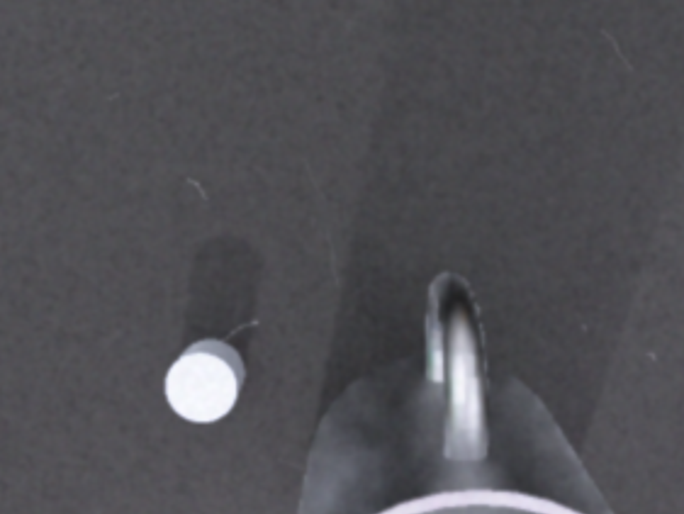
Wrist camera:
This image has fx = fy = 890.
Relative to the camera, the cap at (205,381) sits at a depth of 11.0 inches.
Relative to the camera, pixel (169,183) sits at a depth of 11.4 inches.
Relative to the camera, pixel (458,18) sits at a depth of 11.0 inches.
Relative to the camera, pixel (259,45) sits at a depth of 11.1 inches.
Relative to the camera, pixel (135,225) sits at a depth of 11.5 inches.
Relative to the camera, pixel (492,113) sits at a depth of 11.2 inches.
